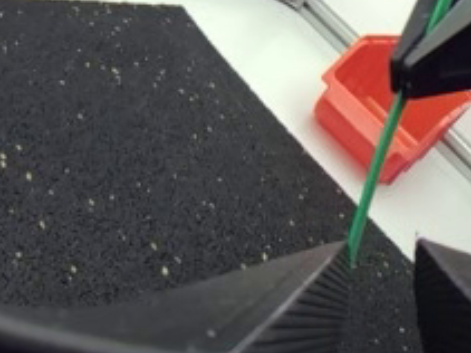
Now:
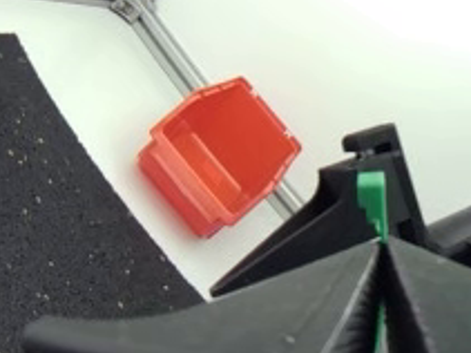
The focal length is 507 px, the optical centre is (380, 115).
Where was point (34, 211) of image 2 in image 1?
[205, 137]
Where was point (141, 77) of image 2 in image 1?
[312, 54]
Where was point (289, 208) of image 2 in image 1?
[464, 160]
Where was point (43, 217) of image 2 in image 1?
[214, 143]
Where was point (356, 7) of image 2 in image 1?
out of view
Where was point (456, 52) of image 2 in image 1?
out of view
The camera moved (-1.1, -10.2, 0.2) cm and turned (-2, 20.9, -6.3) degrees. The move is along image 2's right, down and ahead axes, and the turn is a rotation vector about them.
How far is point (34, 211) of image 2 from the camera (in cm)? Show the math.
In image 1: (205, 137)
Lens distortion: too large to triangulate
Depth by eye ~ 35.3 cm
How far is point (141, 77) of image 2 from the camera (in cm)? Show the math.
In image 1: (312, 54)
Lens distortion: too large to triangulate
Depth by eye ~ 72.9 cm
